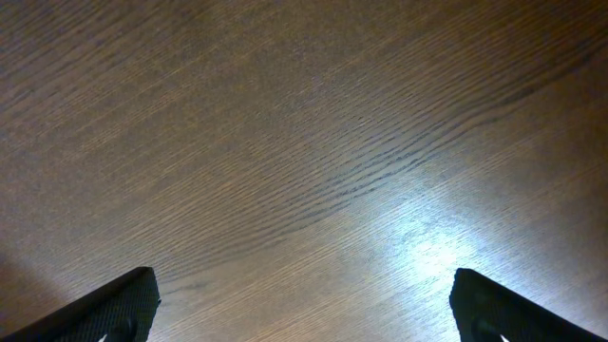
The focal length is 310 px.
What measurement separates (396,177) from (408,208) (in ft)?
0.099

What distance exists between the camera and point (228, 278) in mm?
255

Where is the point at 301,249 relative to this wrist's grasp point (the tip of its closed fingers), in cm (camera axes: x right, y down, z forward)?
(0.1, 3.0, 15.8)

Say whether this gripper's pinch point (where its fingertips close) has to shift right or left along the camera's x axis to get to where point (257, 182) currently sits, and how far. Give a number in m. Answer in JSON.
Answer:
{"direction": "left", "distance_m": 0.032}

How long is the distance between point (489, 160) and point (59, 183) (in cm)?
32.6

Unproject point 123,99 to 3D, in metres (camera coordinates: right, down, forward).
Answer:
(-0.119, -0.048, 0.206)

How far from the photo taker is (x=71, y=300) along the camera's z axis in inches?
9.74

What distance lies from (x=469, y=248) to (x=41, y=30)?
0.355m

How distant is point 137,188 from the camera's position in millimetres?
226

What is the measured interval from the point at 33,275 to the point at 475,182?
0.358m

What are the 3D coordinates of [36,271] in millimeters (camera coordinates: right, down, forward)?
(-205, 79, 237)

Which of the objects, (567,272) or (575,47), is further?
(567,272)

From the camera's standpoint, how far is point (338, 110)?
222 millimetres

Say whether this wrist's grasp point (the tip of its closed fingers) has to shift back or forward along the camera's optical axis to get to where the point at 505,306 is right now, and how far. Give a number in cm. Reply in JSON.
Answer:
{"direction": "back", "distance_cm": 2.5}

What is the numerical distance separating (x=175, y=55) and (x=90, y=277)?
187 mm

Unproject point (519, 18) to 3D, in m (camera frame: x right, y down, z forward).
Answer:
(0.153, -0.106, 0.215)

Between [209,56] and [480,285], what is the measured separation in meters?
0.195

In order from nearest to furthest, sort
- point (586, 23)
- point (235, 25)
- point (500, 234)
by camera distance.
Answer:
point (235, 25), point (586, 23), point (500, 234)

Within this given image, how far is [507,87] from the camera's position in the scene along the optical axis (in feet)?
0.749

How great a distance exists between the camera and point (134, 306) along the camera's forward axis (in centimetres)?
8.3

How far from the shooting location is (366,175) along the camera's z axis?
0.239 meters

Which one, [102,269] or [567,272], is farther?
[567,272]

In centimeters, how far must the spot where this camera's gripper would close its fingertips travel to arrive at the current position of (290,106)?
14.7

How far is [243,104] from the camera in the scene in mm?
215

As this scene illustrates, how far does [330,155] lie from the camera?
0.759 ft

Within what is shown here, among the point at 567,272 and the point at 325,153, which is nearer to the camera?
the point at 325,153

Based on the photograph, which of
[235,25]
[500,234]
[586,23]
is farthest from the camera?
[500,234]
